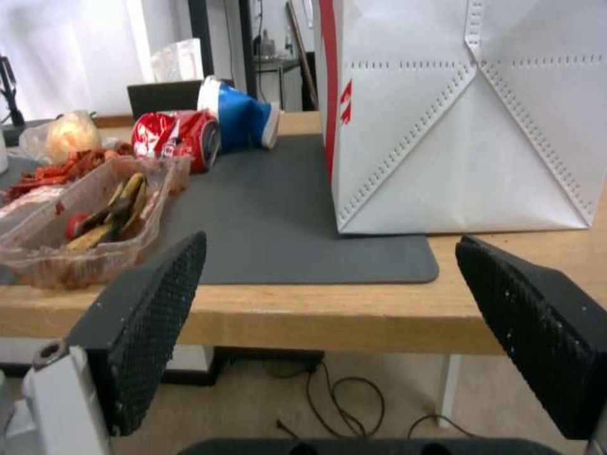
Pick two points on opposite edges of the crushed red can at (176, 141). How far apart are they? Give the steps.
Physical span: about 13.0 cm
Edges: (131, 141), (220, 141)
Span in pixels = 220 - 131 = 89 px
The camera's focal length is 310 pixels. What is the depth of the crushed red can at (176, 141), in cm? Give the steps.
Depth = focal length * physical span / span in pixels = 310 * 13.0 / 89 = 45.3 cm
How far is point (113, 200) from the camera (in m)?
0.272
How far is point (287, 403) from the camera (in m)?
1.065
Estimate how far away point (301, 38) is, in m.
2.480
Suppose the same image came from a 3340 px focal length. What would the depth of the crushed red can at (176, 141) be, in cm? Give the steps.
Depth = focal length * physical span / span in pixels = 3340 * 13.0 / 89 = 487.9 cm
